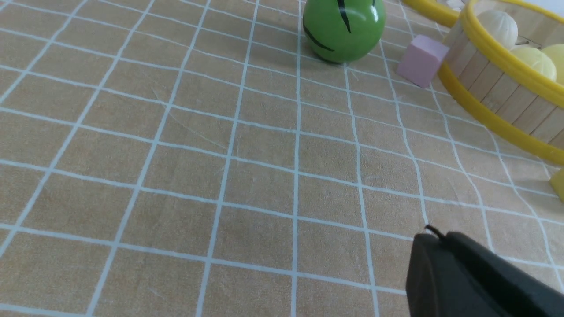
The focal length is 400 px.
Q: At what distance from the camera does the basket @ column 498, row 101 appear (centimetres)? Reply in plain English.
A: Around 37.7 centimetres.
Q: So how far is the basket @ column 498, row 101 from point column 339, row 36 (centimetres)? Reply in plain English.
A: Around 16.3 centimetres.
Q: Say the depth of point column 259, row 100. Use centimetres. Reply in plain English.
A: Maybe 32.7 centimetres.
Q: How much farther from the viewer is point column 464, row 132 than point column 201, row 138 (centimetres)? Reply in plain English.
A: 9.4 centimetres farther.
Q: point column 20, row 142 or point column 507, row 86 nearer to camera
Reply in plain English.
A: point column 20, row 142
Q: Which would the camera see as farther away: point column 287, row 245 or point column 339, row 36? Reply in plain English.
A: Farther: point column 339, row 36
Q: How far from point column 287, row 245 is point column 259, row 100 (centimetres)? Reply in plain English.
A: Best guess: 13.6 centimetres.
